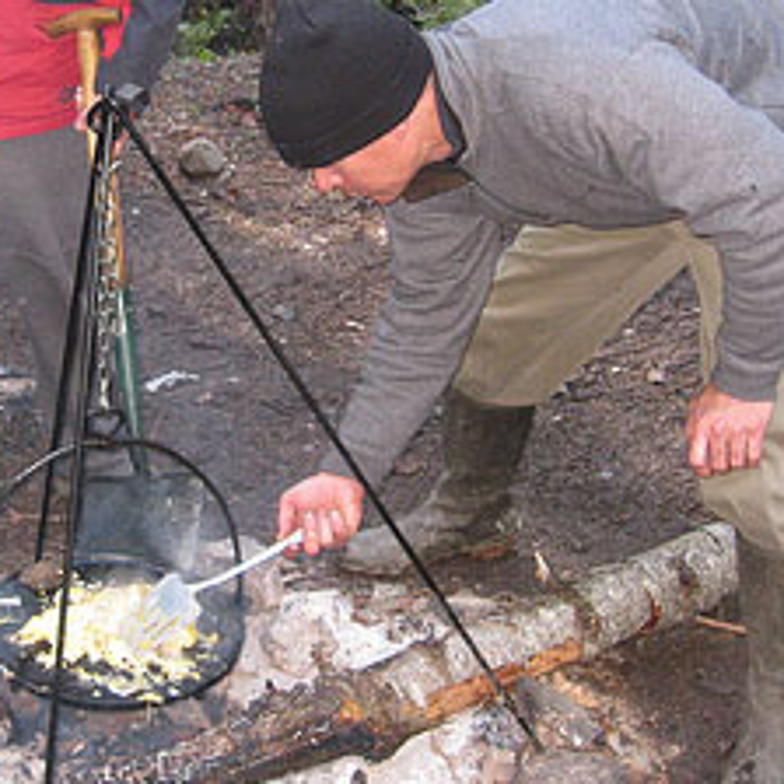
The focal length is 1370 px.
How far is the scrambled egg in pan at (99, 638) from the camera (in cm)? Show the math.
Edges: (18, 648), (212, 636)
Actual size ≈ 36.6 cm
Apparent size = sqrt((212 - 18)^2 + (648 - 636)^2) = 194 px
Distance from the camera = focal length * actual size / apparent size = 1370 * 36.6 / 194 = 258.5 cm
